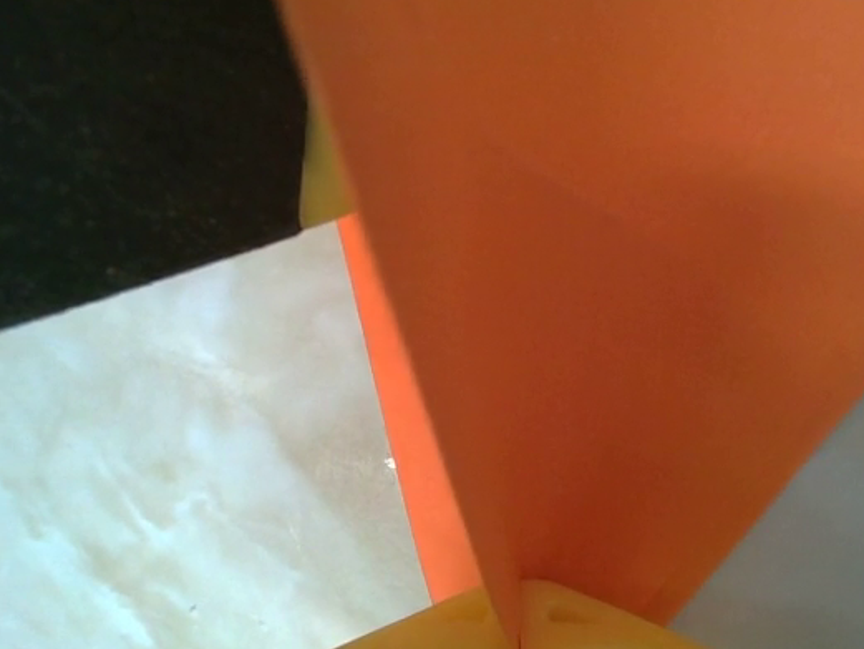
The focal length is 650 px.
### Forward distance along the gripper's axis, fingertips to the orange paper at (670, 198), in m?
0.010 m

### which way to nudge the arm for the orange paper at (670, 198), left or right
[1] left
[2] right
[2]

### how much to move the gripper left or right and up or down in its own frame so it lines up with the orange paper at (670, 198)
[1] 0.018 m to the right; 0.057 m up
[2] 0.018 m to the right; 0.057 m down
[1]

